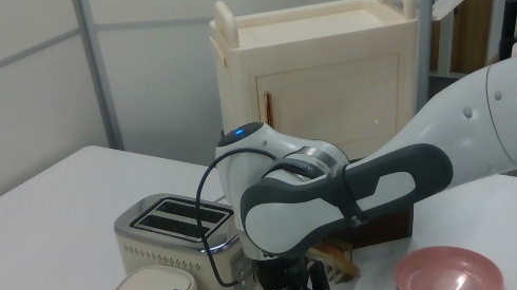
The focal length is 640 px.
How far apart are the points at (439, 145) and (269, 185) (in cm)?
19.6
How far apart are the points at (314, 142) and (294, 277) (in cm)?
20.5
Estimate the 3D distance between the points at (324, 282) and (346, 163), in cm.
24.7
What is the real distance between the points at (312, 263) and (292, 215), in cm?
27.9
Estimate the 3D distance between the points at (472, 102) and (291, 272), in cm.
37.1
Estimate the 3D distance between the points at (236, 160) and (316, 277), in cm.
26.7
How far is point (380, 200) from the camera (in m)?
0.679
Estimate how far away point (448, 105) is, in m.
0.653
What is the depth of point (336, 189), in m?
0.690
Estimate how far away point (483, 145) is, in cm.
63.9
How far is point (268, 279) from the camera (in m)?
0.915
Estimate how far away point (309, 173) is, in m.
0.764
